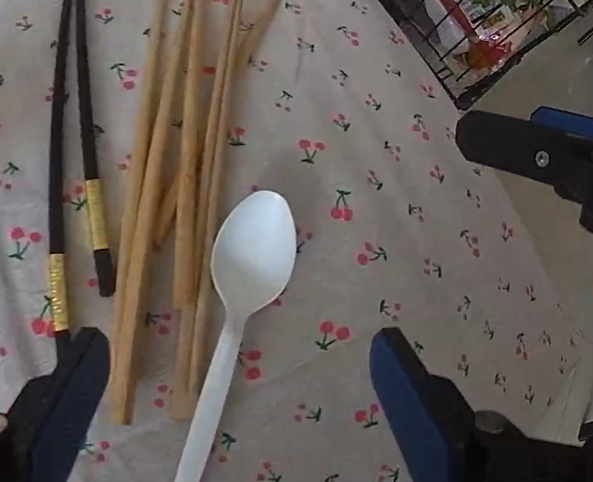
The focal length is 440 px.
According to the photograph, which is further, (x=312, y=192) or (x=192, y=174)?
(x=312, y=192)

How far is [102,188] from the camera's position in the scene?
18.3 centimetres

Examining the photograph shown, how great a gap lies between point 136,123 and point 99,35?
2.50 inches

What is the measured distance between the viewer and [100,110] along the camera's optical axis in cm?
19.4

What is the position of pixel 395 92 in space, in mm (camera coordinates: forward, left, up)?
(267, -65, 93)

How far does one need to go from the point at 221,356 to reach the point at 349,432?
73 millimetres

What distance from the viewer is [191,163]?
0.192m

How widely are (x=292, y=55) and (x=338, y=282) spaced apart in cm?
13.8

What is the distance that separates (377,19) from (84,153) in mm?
222

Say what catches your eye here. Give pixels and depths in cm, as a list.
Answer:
- chopsticks (185,144): 19.4 cm
- white plastic spoon (236,323): 17.9 cm
- worktop (401,216): 23.8 cm

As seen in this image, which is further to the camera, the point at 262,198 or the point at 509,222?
the point at 509,222

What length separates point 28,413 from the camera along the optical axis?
69 mm

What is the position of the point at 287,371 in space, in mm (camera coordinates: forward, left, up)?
(190, 3, -58)

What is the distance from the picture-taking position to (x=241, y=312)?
18.3 cm

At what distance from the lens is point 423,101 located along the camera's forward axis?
275mm

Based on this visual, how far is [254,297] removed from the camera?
0.619ft

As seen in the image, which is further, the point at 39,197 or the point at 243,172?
the point at 243,172

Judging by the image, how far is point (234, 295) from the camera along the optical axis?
18.7 cm
